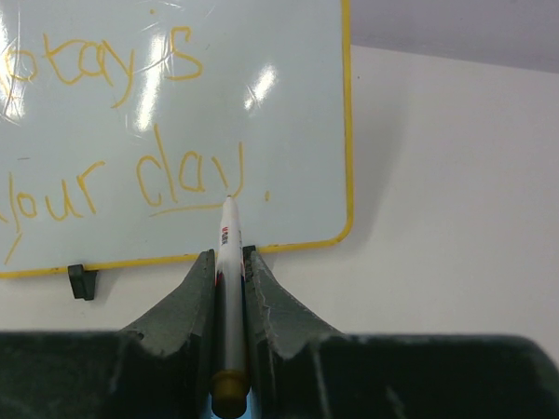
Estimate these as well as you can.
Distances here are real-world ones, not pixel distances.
distance from the spot at pixel [320, 51] to the spot at pixel [51, 149]? Tell me briefly.
Roughly 0.235m.

distance from the spot at pixel [158, 369] to the spot at pixel [197, 350]? Tell me briefly.
Roughly 0.023m.

distance from the spot at pixel [80, 121] to the spot at pixel [334, 243]? Tell me briefly.
Roughly 0.244m.

How far off is the spot at pixel [51, 149] from whoever took this picture? Tell me briefly.
0.320m.

What's the depth of the spot at pixel [197, 350] in this frame? Tell me briefly.
About 0.067m from the camera.

